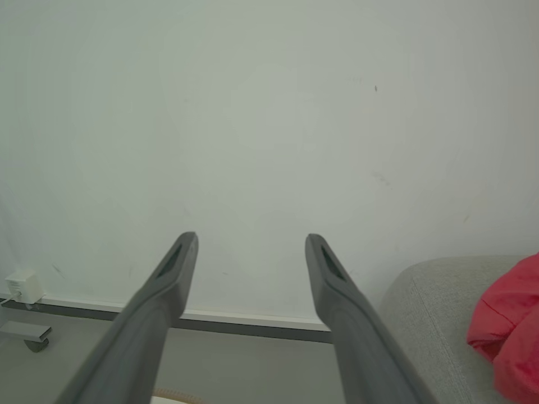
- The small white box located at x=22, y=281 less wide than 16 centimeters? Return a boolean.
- True
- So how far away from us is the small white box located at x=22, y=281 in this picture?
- 32.5 inches.
